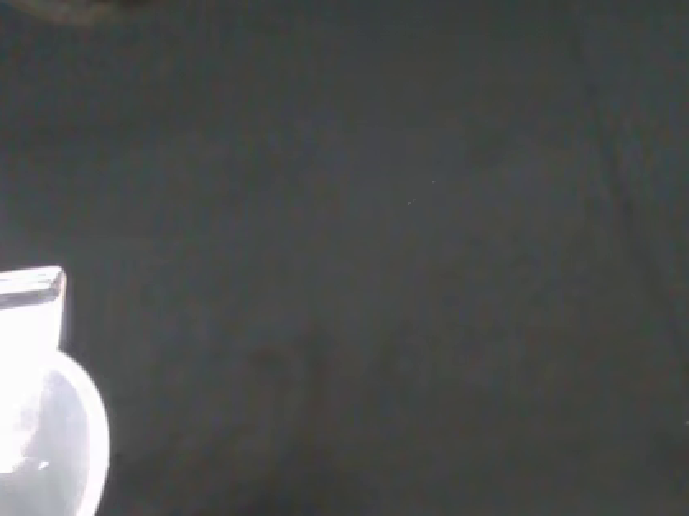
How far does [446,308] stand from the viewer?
461 millimetres

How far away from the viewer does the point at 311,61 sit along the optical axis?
0.590 metres

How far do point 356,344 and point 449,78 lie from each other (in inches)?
7.12

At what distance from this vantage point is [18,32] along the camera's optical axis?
66.0cm

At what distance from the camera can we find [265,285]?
0.494 metres

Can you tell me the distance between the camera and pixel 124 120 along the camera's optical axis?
1.936ft

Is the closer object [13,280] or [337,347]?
[337,347]

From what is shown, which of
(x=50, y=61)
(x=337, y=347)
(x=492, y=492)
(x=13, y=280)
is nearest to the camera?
(x=492, y=492)

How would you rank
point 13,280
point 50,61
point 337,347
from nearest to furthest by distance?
point 337,347
point 13,280
point 50,61

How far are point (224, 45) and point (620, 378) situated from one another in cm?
32.4

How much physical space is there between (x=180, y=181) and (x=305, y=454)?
18.9 cm

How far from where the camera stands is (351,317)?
0.469 meters

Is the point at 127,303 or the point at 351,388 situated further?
the point at 127,303

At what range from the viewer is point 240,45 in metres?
0.612

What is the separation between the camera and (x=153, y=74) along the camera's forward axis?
610 mm

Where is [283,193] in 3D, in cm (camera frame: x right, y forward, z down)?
(-3.2, 53.1, -3.4)

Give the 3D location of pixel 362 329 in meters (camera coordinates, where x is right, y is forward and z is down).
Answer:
(0.008, 0.464, 0.033)

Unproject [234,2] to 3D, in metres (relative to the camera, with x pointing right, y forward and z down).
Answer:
(-0.069, 0.638, -0.160)

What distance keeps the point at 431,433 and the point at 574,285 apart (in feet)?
0.320

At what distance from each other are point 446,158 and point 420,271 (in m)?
0.076

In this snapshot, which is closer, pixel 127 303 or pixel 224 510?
pixel 224 510

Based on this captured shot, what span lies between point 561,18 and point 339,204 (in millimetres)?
174

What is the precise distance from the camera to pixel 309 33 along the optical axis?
0.606 m
